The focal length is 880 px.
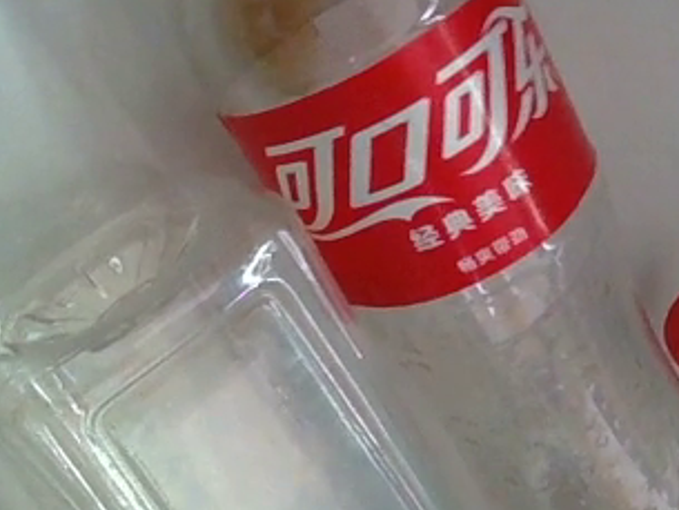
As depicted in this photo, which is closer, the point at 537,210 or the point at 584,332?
the point at 537,210

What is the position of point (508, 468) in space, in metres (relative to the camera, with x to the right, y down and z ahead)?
(0.038, 0.048, 0.196)

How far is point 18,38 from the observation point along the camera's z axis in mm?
168

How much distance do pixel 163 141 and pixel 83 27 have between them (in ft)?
0.09

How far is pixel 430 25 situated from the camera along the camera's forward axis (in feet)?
0.46

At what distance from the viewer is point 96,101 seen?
0.18 m

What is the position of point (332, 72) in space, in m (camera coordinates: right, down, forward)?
(-0.001, -0.030, 0.142)

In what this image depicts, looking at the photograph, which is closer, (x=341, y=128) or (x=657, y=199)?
(x=341, y=128)

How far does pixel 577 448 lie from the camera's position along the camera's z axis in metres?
0.19

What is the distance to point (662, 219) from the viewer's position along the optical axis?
0.26 meters

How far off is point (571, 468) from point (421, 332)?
0.06 m

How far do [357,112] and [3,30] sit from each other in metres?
0.07

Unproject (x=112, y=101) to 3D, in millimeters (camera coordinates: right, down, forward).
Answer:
(-46, -31, 179)

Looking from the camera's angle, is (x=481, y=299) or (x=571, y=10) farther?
(x=571, y=10)

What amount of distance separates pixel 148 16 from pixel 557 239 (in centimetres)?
9.4

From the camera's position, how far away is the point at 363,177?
0.15 meters

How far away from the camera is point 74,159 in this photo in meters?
0.18

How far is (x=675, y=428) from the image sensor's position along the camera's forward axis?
0.21 metres

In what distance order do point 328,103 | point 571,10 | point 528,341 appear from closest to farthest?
point 328,103 < point 528,341 < point 571,10

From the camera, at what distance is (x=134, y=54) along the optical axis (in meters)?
0.18

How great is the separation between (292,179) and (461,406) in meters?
0.06

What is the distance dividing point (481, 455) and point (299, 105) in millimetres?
93

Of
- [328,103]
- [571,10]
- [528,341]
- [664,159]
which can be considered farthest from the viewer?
[664,159]
